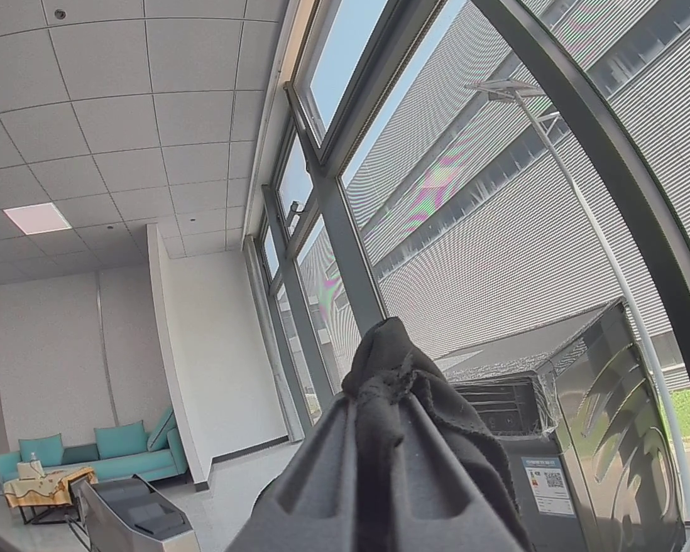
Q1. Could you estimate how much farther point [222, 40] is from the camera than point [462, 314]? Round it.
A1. 2 ft

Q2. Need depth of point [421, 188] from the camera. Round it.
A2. 5 ft

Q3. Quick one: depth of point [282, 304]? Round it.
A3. 15 ft

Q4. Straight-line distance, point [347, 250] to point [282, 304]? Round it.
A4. 9 ft

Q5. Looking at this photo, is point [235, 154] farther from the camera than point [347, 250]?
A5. yes

